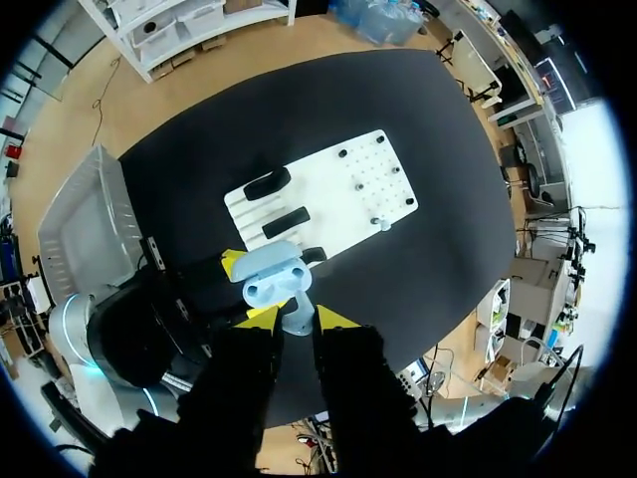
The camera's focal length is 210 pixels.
### Next, the distance between the open case located at <271, 272> and the spot at pixel <271, 292>. [millimetres]
16 millimetres

### What is the distance between the camera and the open case located at <271, 272>?
(1) 63 millimetres
(2) 135 millimetres
(3) 289 millimetres
(4) 30 millimetres
2

### Estimate the depth separation of the spot at pixel <185, 130> relative to the spot at pixel <271, 292>.
(1) 151 millimetres
(2) 78 millimetres
1

### Which of the two, the spot at pixel <233, 150> or the spot at pixel <453, 246>, is further from the camera?
(1) the spot at pixel <233, 150>
(2) the spot at pixel <453, 246>
2

